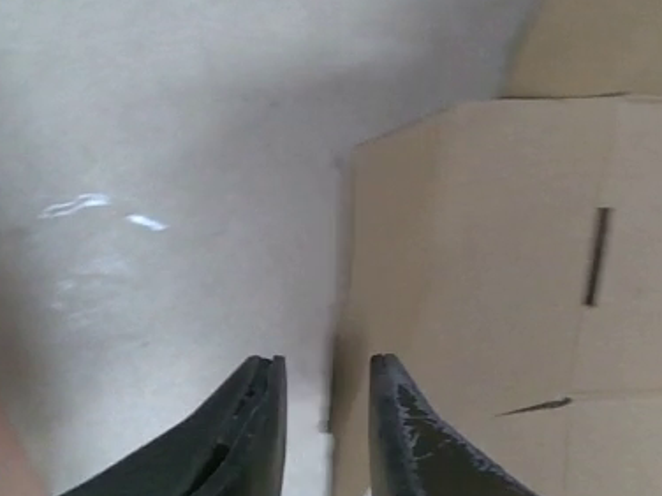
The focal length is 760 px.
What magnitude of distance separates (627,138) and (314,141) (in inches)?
3.36

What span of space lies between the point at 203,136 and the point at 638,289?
131mm

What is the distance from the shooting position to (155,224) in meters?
0.204

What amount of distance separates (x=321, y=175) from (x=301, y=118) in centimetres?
1.6

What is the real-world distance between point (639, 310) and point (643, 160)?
0.147ft

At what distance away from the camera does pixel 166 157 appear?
20.2 cm

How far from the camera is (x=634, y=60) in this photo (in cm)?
18.8

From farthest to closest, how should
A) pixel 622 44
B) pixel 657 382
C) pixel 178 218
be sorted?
pixel 657 382, pixel 178 218, pixel 622 44

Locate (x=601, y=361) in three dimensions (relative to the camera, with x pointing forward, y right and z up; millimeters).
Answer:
(221, 80, -34)

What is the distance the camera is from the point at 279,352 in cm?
21.4

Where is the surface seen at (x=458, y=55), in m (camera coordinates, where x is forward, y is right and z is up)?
(0.207, 0.035, 0.053)

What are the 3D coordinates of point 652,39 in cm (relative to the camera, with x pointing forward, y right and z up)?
(18.1, 7.9, 5.1)

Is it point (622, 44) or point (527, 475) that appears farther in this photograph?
point (527, 475)

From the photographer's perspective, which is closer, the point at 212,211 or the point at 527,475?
the point at 212,211

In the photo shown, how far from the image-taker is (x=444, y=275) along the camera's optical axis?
8.12 inches

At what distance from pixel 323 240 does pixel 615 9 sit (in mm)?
95

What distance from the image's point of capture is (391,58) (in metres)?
0.205

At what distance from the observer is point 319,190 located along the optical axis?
0.683 ft

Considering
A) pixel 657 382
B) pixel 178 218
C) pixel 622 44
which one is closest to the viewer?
pixel 622 44

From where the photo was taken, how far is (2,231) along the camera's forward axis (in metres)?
0.199

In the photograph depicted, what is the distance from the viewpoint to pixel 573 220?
0.208m

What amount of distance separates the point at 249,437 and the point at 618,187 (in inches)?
5.74

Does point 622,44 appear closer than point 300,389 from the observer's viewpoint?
Yes
